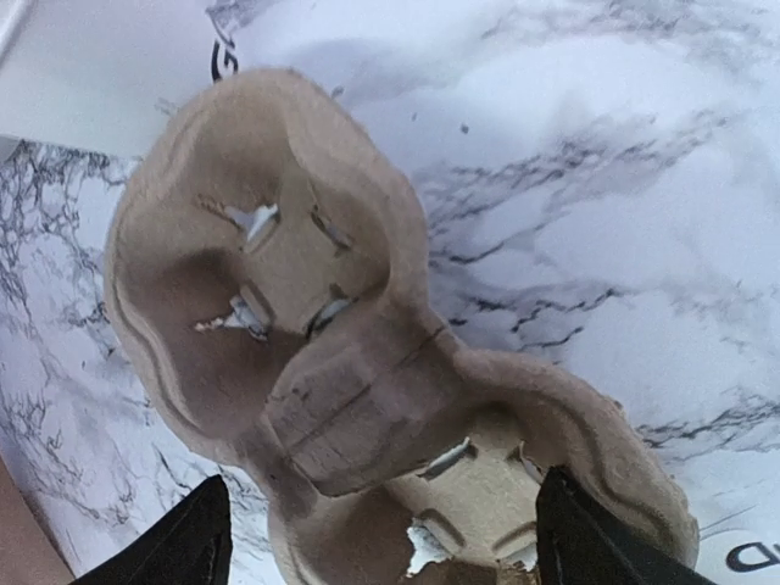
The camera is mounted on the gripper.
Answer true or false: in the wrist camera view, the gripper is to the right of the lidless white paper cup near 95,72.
True
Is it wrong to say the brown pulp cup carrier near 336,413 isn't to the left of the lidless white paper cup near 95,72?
No
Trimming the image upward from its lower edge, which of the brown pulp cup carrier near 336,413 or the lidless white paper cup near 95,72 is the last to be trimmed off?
The lidless white paper cup
